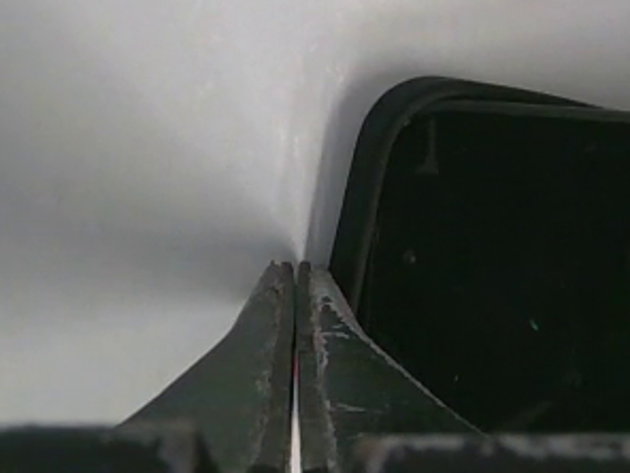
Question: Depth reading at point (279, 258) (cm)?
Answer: 15.0 cm

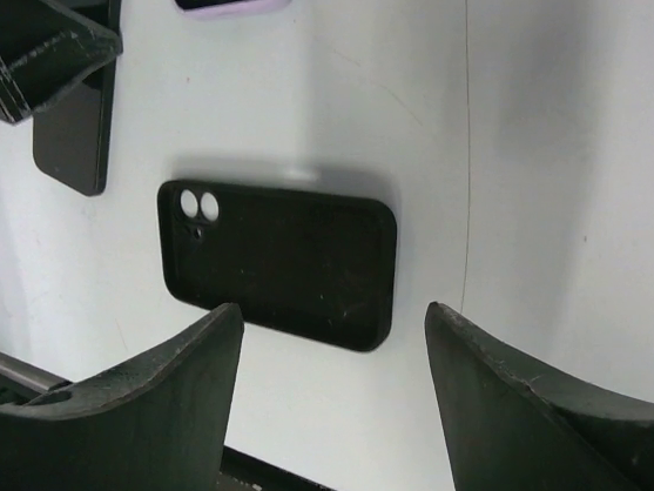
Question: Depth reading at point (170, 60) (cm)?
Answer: 27.0 cm

